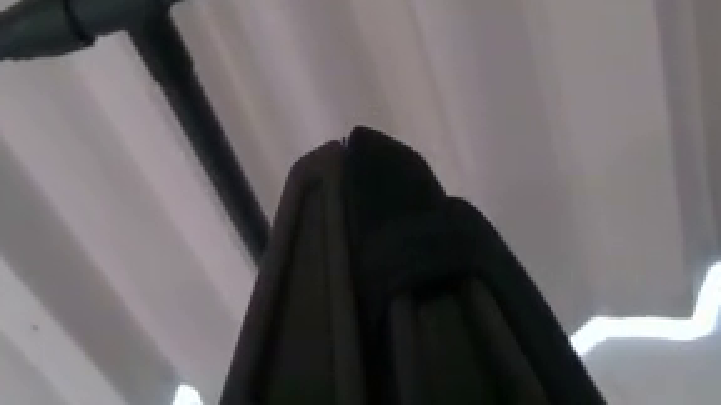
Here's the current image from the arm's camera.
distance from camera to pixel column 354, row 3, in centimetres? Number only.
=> 104
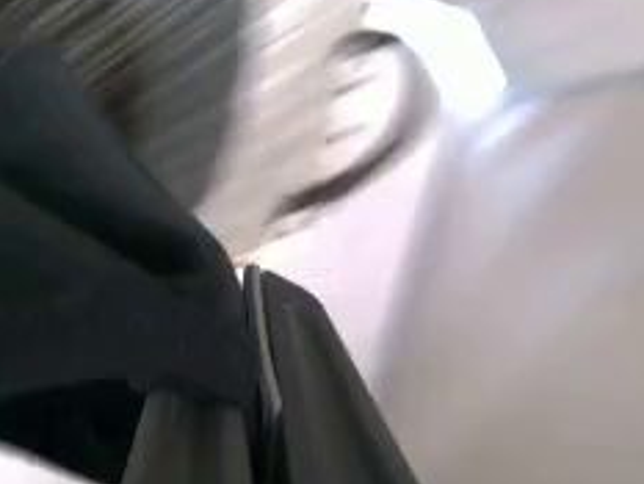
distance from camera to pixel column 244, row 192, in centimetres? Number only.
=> 62
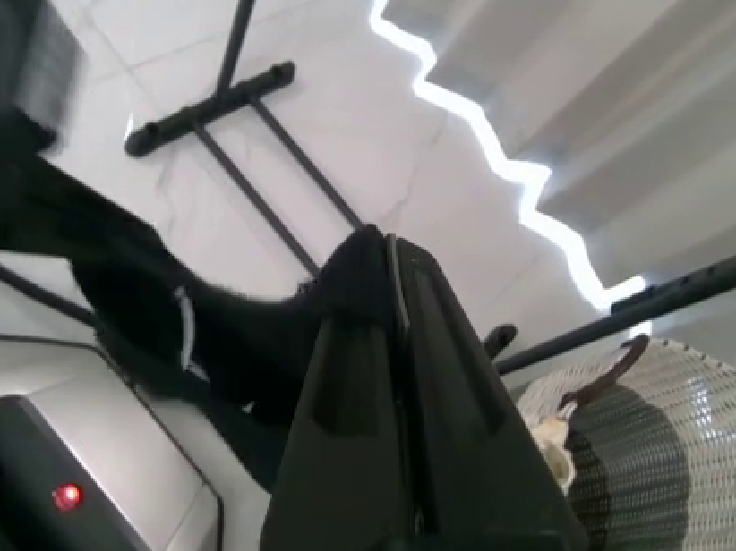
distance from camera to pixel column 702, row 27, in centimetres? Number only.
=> 102
